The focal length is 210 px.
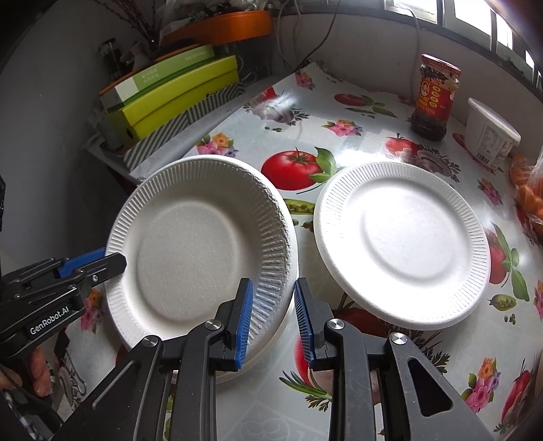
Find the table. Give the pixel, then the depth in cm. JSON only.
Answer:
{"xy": [339, 142], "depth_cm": 23.9}

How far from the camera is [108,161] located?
37.1 centimetres

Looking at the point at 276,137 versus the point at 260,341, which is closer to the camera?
the point at 260,341

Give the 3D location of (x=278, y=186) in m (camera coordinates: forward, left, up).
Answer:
(0.209, -0.007, 0.045)

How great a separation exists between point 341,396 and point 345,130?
29.8 centimetres

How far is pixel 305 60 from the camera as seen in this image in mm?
307

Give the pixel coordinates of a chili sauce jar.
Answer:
(433,98)

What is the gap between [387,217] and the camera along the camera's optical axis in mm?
163

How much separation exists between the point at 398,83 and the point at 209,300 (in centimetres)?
55.2

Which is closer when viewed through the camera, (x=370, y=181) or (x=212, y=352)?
(x=212, y=352)

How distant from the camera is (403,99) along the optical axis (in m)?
0.328

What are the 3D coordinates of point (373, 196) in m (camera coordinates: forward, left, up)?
(0.179, -0.097, 0.032)

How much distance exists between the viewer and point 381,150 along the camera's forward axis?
0.734 feet

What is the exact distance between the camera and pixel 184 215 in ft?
0.548

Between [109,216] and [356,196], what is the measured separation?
101.7 cm

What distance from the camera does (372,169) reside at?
0.191m

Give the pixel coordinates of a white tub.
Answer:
(490, 134)

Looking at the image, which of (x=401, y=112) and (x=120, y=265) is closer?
(x=120, y=265)

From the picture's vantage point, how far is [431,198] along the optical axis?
16.6 centimetres

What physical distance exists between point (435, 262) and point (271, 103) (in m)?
0.312

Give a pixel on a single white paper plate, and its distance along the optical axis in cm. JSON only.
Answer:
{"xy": [404, 244], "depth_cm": 14.6}
